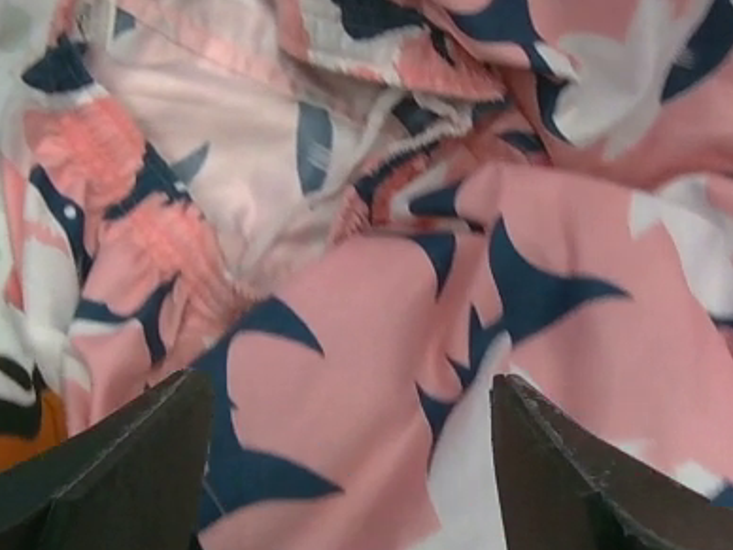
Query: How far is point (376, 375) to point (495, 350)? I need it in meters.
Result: Approx. 0.043 m
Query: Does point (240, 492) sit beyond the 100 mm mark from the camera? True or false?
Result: True
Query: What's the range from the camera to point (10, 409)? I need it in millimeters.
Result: Approx. 222 mm
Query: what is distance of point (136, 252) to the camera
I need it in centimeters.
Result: Approx. 28.9 cm
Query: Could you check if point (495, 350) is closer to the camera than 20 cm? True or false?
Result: False
